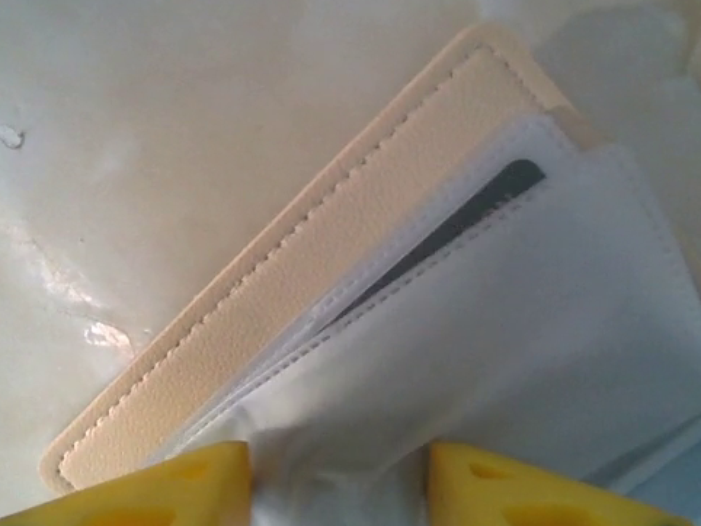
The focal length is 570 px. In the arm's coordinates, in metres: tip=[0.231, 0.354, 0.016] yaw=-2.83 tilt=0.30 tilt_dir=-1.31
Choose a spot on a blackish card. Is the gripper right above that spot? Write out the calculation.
Blackish card: pixel (503, 191)
Going straight down, the gripper lands at: (340, 470)
Error right in the image ~ 0.024 m
Error up in the image ~ 0.045 m
Image right, in the arm's axes = (cos(yaw), sin(yaw)) = (cos(-2.83), sin(-2.83)) = (-0.952, -0.307)
Image up, in the arm's axes = (-sin(yaw), cos(yaw)) = (0.307, -0.952)
Move = error right * image right + error up * image up = 0.024 * (-0.952, -0.307) + 0.045 * (0.307, -0.952) = (-0.009, -0.050) m
New position = tip + move = (0.231, 0.354) + (-0.009, -0.050) = (0.222, 0.304) m
Distance to move = sqrt((-0.009)**2 + (-0.050)**2) = 0.051 m
Lined up (within 0.02 m)? 0.051 >= 0.02, so no
